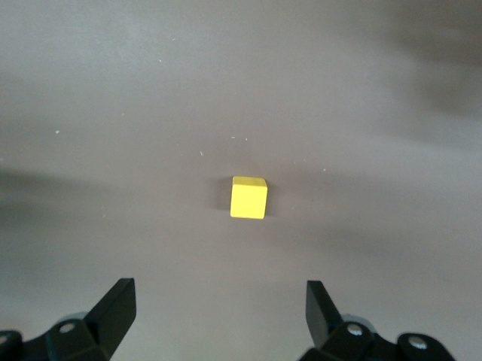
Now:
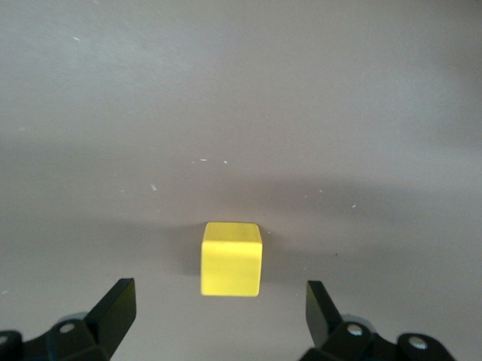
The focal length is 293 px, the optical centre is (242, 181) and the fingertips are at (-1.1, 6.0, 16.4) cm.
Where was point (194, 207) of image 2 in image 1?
[226, 166]
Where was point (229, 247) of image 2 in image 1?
[248, 188]
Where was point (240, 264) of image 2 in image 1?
[254, 198]
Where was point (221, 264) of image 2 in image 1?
[243, 198]
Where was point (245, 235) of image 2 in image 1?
[257, 183]
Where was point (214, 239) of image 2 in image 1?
[239, 183]
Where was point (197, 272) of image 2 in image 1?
[226, 206]
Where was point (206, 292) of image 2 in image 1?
[233, 214]
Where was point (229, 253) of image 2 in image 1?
[248, 192]
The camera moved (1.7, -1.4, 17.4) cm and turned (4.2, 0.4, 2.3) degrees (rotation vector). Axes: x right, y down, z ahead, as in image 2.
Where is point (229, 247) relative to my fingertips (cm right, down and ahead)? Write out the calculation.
Same point in image 1: (248, 188)
Lens distortion: small
With the camera's turn undone = (248, 188) rotated by (-4.2, -0.4, -2.3) degrees = (247, 209)
Shift in y = 209 - 247 = -38 px
Pixels from centre = 209 - 181 = 28 px
Depth = (focal length * move down - pixels from centre * move ahead) / shift = (293 * (-1.4) - 28 * 17.4) / (-38) = (-410.2 - 487.2) / (-38) = -897.4 / (-38) = 23.6 cm
Right of the camera = (x - centre x) * depth / focal length = (229 - 242) * 23.6 / 293 = -1.0 cm
Down from the camera = (y - centre y) * depth / focal length = (247 - 181) * 23.6 / 293 = 5.3 cm
From the fingertips = (right, down, depth) - fingertips = (-1.0, 5.3, 23.6) - (-1.1, 6.0, 16.4) = (0.1, -0.7, 7.2) cm
Between the fingers? no
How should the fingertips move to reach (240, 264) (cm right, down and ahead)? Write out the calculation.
Same point in image 1: (254, 198)
Lens distortion: small
With the camera's turn undone = (254, 198) rotated by (-4.2, -0.4, -2.3) degrees = (253, 219)
Shift in y = 219 - 264 = -45 px
Pixels from centre = 219 - 181 = 38 px
Depth = (focal length * move down - pixels from centre * move ahead) / shift = (293 * (-1.4) - 38 * 17.4) / (-45) = (-410.2 - 661.2) / (-45) = -1071.4 / (-45) = 23.8 cm
Right of the camera = (x - centre x) * depth / focal length = (240 - 242) * 23.8 / 293 = -0.2 cm
Down from the camera = (y - centre y) * depth / focal length = (264 - 181) * 23.8 / 293 = 6.7 cm
From the fingertips = (right, down, depth) - fingertips = (-0.2, 6.7, 23.8) - (-1.1, 6.0, 16.4) = (0.9, 0.7, 7.4) cm
Between the fingers? no
